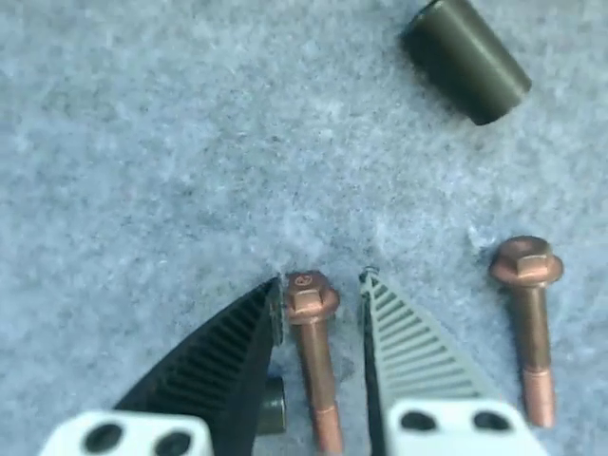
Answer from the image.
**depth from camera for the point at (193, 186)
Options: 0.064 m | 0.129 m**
0.129 m

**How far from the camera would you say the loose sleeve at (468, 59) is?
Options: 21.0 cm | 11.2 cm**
11.2 cm

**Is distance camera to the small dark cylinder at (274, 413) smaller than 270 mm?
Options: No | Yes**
Yes

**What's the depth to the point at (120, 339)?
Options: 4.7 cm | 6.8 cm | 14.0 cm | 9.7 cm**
14.0 cm

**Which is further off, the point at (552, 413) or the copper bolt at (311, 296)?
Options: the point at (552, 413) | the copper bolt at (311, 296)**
the point at (552, 413)

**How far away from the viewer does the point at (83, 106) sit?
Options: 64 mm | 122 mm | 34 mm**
122 mm

